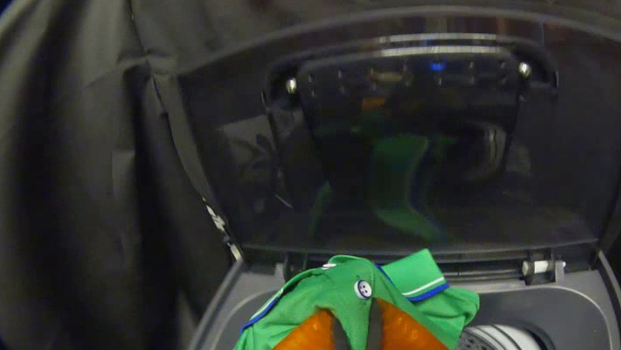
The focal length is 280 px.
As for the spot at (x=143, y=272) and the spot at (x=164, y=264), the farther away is the spot at (x=164, y=264).
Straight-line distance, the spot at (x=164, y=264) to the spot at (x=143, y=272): 7.8 centimeters.
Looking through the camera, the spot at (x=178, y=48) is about 55.5 centimeters away.
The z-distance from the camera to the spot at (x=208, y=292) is 67.9 centimeters.
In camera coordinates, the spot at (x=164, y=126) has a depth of 61.6 centimeters.
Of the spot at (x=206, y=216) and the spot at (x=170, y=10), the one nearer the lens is the spot at (x=170, y=10).
